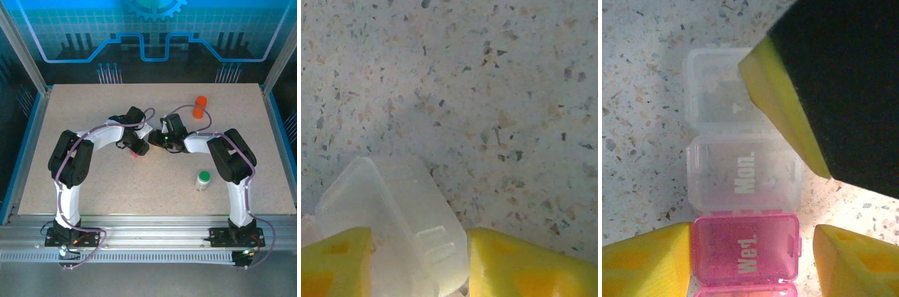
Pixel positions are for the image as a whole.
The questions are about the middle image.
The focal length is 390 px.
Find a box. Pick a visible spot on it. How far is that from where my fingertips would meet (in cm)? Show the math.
Where the fingertips would meet: at (421, 248), depth: about 9.3 cm
Box: at (395, 205), depth: about 9.6 cm
Forward = object depth - fingertip depth = 9.6 - 9.3 = 0.3 cm
Right of the fingertips: about -0.6 cm
Down from the fingertips: about -1.0 cm
Total distance = sqrt(forward^2 + right^2 + down^2) = sqrt(0.3^2 + (-0.6)^2 + (-1.0)^2) = 1.2 cm
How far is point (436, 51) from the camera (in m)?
0.115
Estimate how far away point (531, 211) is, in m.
0.093
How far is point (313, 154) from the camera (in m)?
0.151
